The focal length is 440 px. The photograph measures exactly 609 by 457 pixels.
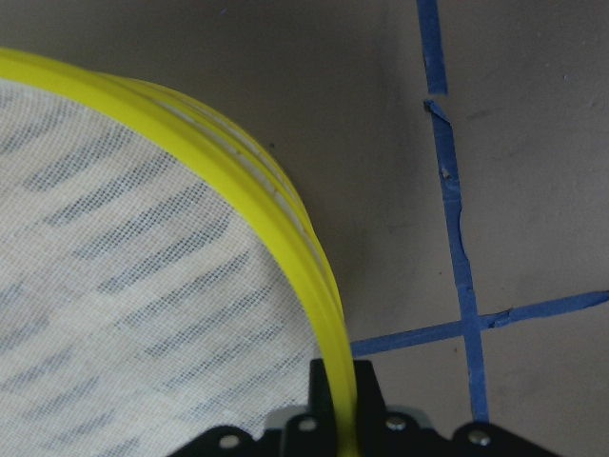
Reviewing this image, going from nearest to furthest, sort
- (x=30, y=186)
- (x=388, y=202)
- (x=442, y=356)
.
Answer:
(x=30, y=186) < (x=388, y=202) < (x=442, y=356)

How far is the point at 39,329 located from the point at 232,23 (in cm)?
16.1

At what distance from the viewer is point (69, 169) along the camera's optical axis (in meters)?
0.139

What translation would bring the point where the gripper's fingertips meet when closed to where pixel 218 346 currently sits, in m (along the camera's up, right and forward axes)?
(0.016, -0.043, -0.004)

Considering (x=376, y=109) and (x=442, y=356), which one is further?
(x=442, y=356)

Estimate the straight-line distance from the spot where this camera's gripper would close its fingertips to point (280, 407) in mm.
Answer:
23

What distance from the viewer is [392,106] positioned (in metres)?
0.230

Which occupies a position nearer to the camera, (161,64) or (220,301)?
(220,301)

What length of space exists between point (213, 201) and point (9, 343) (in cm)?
9.0

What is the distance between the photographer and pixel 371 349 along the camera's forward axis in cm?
26.2

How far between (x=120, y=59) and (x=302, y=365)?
0.174 metres

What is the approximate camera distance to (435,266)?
0.251 m

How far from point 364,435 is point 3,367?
130 mm

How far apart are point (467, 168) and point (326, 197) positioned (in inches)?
3.04

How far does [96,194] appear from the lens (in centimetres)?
14.2

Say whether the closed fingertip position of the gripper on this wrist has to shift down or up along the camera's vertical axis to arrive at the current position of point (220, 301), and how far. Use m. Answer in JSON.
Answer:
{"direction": "up", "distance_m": 0.033}

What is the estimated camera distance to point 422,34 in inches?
8.74

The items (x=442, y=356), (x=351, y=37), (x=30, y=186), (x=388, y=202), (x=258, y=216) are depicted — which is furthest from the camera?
(x=442, y=356)

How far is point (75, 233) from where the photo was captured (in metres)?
0.146

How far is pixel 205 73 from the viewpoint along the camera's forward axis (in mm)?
223

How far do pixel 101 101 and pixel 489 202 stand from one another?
204 millimetres

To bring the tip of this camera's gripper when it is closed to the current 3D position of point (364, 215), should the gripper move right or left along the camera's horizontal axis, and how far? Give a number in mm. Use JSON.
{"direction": "right", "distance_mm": 20}

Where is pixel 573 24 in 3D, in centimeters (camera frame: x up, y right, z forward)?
(10.4, 13.5, 22.3)

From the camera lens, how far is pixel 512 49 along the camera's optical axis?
0.738 feet

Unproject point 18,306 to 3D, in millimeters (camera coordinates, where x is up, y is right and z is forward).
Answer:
(-27, -99, 152)

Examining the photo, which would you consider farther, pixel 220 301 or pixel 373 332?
pixel 373 332

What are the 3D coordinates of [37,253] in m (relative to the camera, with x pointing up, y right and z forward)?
(-0.008, -0.090, 0.147)
